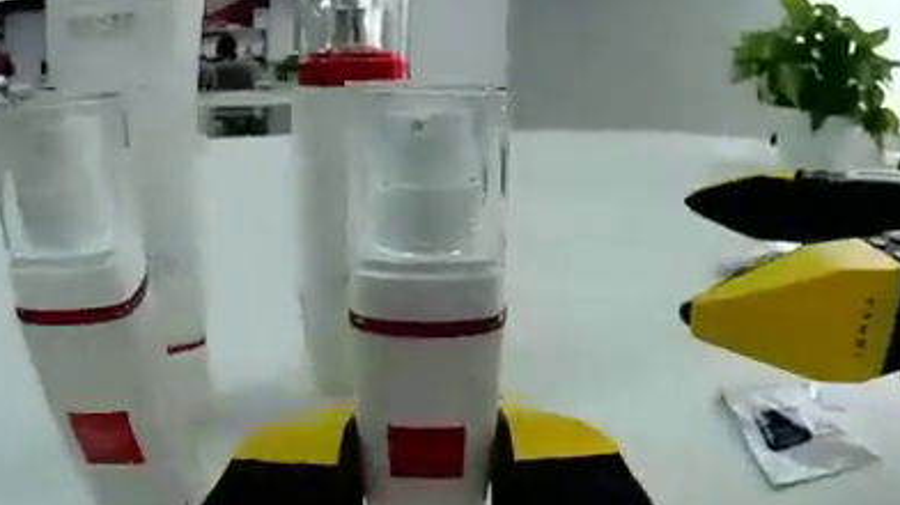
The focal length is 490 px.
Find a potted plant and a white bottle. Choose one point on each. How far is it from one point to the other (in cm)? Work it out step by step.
Potted plant: pixel (816, 67), depth ≈ 61.5 cm
White bottle: pixel (428, 196), depth ≈ 7.7 cm
Gap across the image ≈ 73.2 cm
Depth gap = 61.5 − 7.7 = 53.8 cm
Straight-line distance = √(gap across the image² + depth gap²) = √(73.2² + 53.8²) = 90.8 cm
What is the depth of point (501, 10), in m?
2.80
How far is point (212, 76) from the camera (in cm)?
379.1
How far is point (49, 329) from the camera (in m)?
0.07
